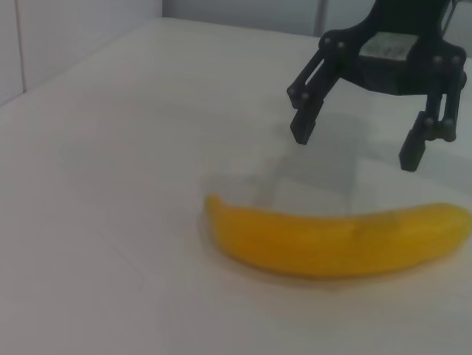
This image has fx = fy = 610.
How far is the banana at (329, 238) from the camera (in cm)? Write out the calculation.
Physical size ≈ 16.6 cm
Edge pixels: (212, 235), (462, 243)
Size in pixels = √((462 - 212)² + (243 - 235)²) = 250 px
Distance from the camera = focal length · physical size / size in pixels = 610 · 16.6 / 250 = 40.5 cm
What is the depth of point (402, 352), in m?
0.335
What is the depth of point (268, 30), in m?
0.870
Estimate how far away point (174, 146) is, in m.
0.551
